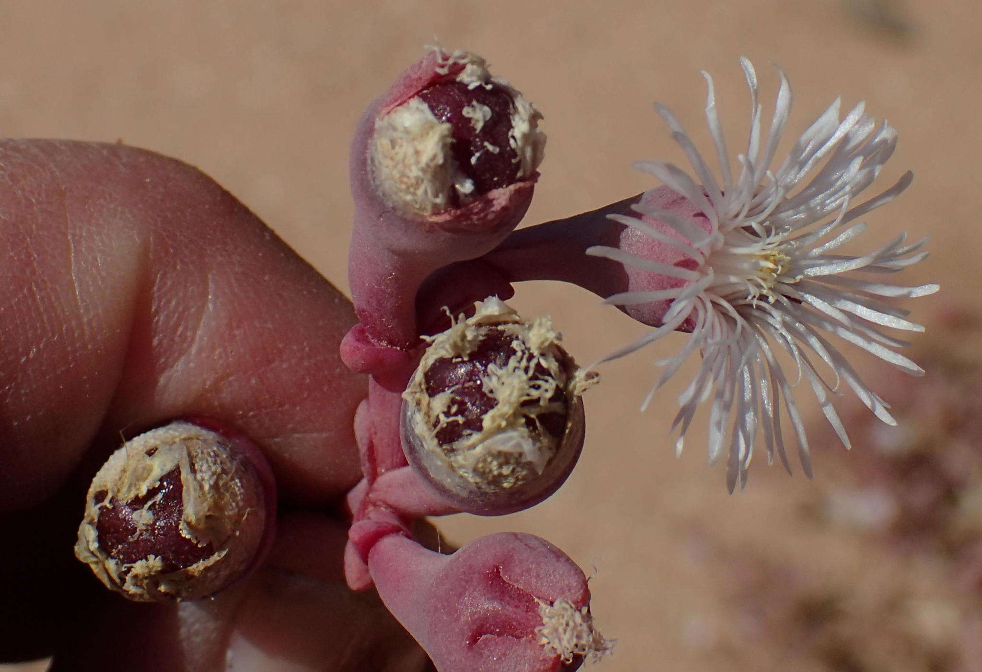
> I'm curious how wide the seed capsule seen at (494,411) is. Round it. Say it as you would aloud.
one centimetre
